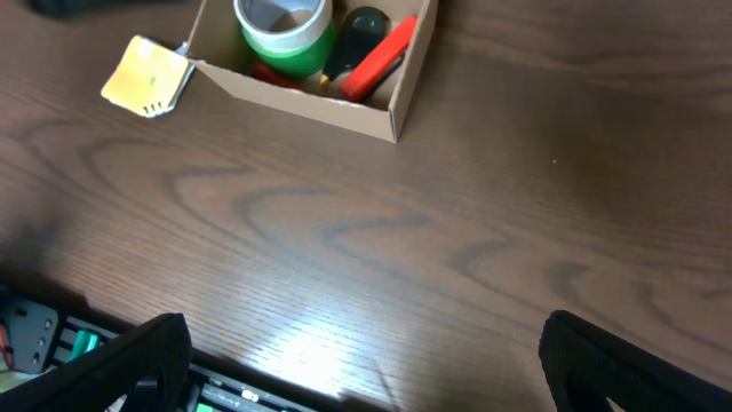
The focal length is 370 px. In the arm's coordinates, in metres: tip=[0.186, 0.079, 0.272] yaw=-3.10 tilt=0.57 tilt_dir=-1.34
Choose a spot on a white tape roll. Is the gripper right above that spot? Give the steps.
White tape roll: pixel (283, 41)
Where the gripper would land: (397, 275)
Gap right in the picture ≈ -0.095 m
Gap up in the picture ≈ 0.202 m
Picture right, in the arm's axes = (cos(yaw), sin(yaw)) = (cos(-3.10), sin(-3.10)) = (-0.999, -0.042)
Picture up, in the arm's axes = (-sin(yaw), cos(yaw)) = (0.042, -0.999)
Move = gap right × picture right + gap up × picture up = -0.095 × (-0.999, -0.042) + 0.202 × (0.042, -0.999) = (0.103, -0.198) m
New position = tip + move = (0.186, 0.079) + (0.103, -0.198) = (0.289, -0.119) m
Distance to move = √(0.103² + (-0.198)²) = 0.223 m
Lined up (within 0.02 m)? 0.223 ≥ 0.02, so no
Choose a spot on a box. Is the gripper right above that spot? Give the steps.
Box: pixel (222, 56)
Where the gripper would land: (397, 275)
Gap right in the picture ≈ -0.168 m
Gap up in the picture ≈ 0.211 m
Picture right, in the arm's axes = (cos(yaw), sin(yaw)) = (cos(-3.10), sin(-3.10)) = (-0.999, -0.042)
Picture up, in the arm's axes = (-sin(yaw), cos(yaw)) = (0.042, -0.999)
Move = gap right × picture right + gap up × picture up = -0.168 × (-0.999, -0.042) + 0.211 × (0.042, -0.999) = (0.177, -0.204) m
New position = tip + move = (0.186, 0.079) + (0.177, -0.204) = (0.363, -0.125) m
Distance to move = √(0.177² + (-0.204)²) = 0.270 m
Lined up (within 0.02 m)? 0.270 ≥ 0.02, so no
